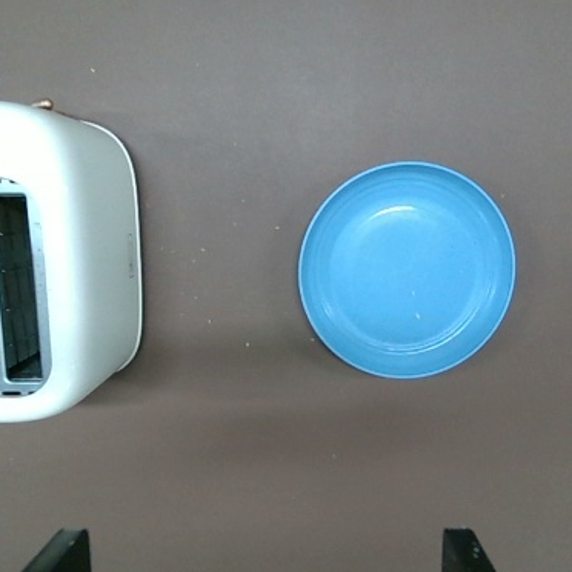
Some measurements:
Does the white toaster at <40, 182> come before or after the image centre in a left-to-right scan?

before

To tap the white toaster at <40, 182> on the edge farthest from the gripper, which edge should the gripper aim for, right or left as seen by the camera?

left

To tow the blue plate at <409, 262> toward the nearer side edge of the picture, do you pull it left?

no

